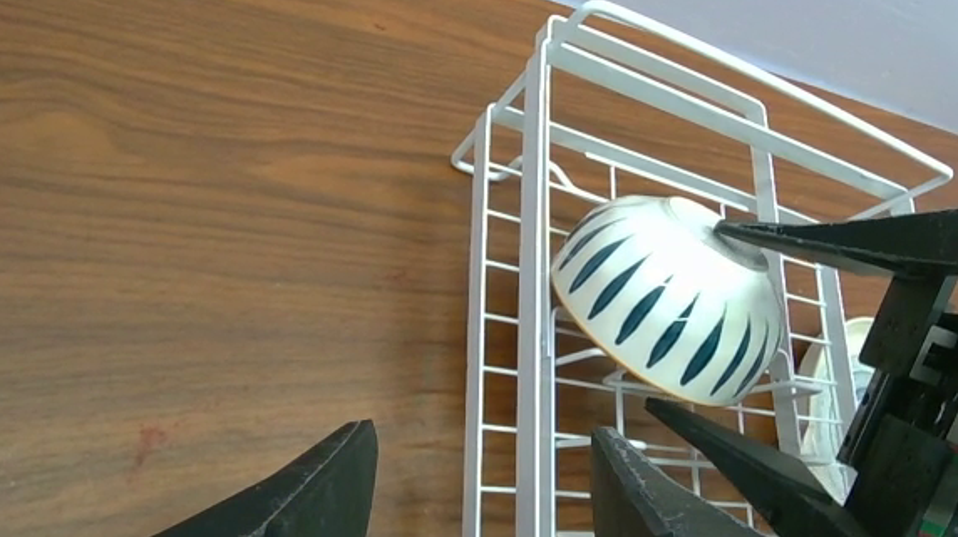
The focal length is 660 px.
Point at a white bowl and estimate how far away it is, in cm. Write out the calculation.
Location: (670, 296)
Endpoints: (582, 220), (765, 367)
Size in pixels = sqrt((765 - 582)^2 + (367 - 220)^2) = 235 px
True size ≈ 10.0 cm
Distance from the camera = focal length * true size / size in pixels = 660 * 10.0 / 235 = 28.1 cm
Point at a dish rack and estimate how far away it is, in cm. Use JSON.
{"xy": [545, 385], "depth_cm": 23.9}
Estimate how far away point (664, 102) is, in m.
0.319
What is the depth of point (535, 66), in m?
0.280
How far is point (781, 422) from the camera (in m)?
0.361
